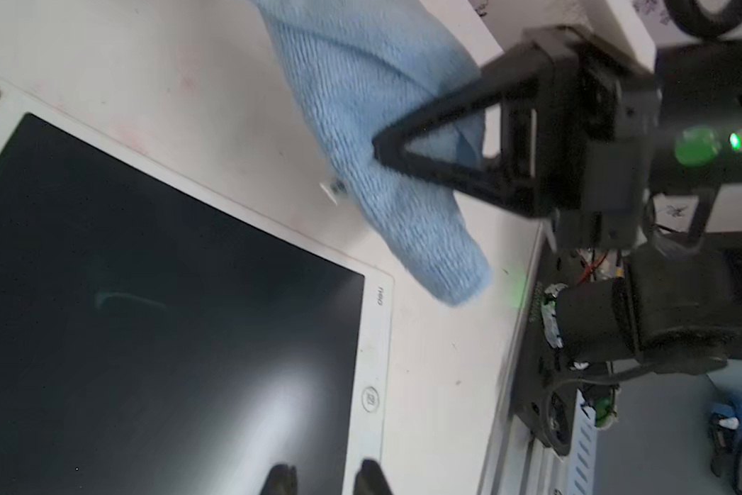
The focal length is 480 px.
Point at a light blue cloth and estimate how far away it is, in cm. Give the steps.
Pixel: (371, 57)
Endpoints: (305, 117), (433, 18)
Apparent size = √((433 − 305)² + (117 − 18)²) = 162 px
Physical size ≈ 7.1 cm
Depth = focal length × physical size ÷ apparent size = 480 × 7.1 ÷ 162 = 21.0 cm
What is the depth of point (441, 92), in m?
0.210
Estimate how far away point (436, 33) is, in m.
0.211
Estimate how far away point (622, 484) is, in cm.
43.2
